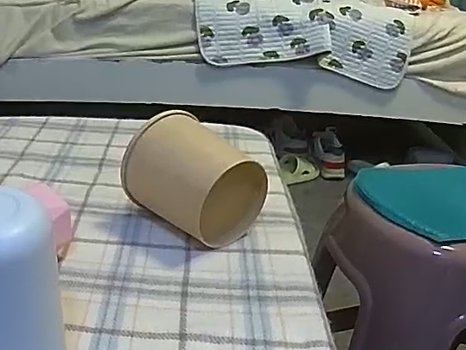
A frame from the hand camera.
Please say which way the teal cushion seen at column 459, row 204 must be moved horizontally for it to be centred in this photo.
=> left
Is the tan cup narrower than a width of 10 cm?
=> yes
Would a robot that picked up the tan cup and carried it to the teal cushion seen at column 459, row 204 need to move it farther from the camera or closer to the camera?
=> farther
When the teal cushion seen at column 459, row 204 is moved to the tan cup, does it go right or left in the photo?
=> left
